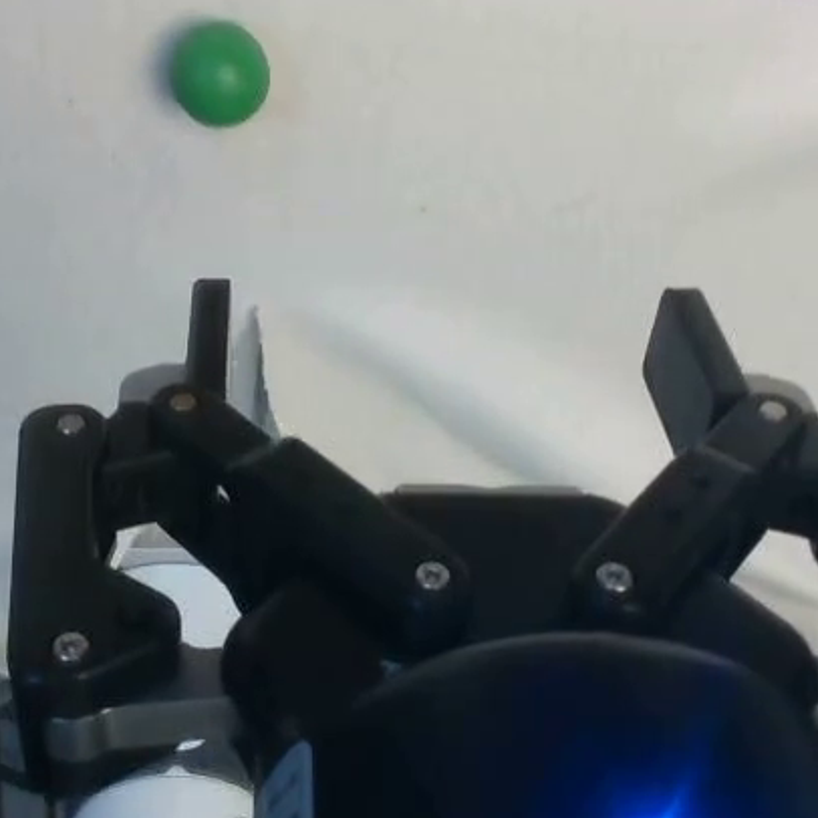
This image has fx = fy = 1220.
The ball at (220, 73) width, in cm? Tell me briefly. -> The true width of the ball at (220, 73) is 4.2 cm.
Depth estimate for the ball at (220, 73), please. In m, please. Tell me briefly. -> Seen from the camera, the ball at (220, 73) lies at a depth of 0.518 m.
